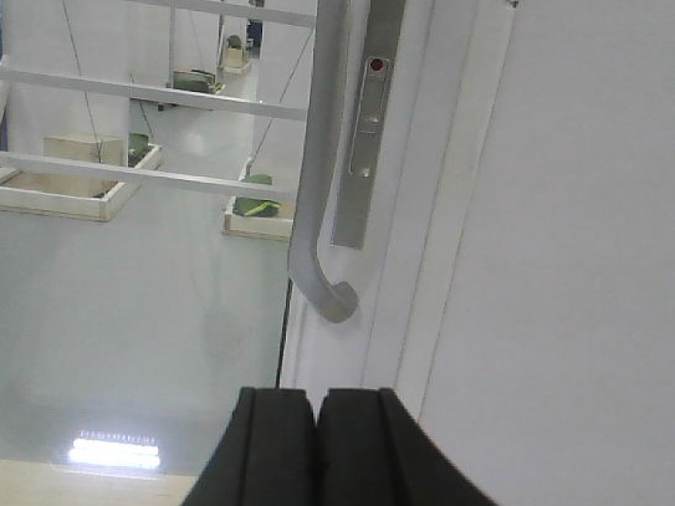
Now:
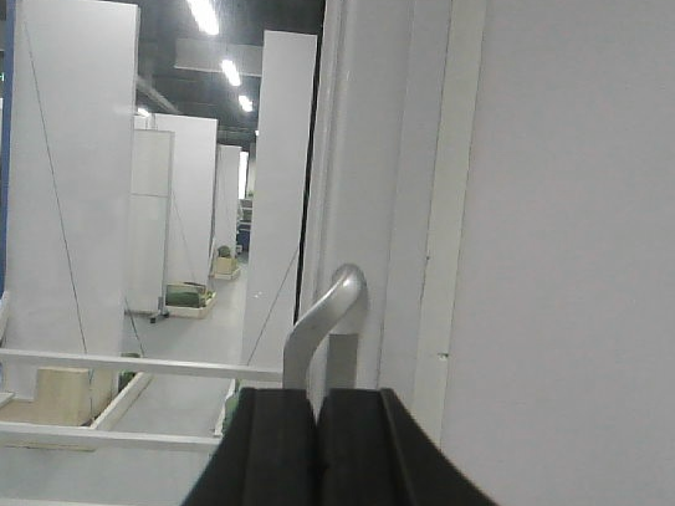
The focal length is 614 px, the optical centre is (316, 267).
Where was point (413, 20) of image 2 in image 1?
out of view
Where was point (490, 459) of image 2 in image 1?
[550, 137]
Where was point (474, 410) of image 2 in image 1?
[540, 78]
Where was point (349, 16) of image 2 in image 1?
out of view
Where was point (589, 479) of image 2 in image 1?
[660, 163]
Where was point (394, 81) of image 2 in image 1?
out of view
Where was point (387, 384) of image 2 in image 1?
[442, 35]
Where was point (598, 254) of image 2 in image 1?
out of view
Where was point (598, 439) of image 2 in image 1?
out of view
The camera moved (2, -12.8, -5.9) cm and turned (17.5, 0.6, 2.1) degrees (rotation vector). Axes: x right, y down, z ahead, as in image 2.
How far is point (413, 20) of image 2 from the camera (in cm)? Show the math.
Match in image 1: out of view, so can't triangulate
Estimated depth: about 51.3 cm
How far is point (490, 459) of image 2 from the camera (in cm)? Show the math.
Match in image 1: (550, 137)
Lens distortion: small
With the camera's turn undone = (550, 137) rotated by (-17.5, -0.6, -2.1) degrees = (537, 319)
Shift in y = 319 - 459 = -140 px
Pixels from centre = 319 - 267 = 52 px
Depth = (focal length * move down - pixels from centre * move ahead) / shift = (614 * (-12.8) - 52 * (-5.9)) / (-140) = (-7859.2 - (-306.8)) / (-140) = -7552.4 / (-140) = 53.9 cm
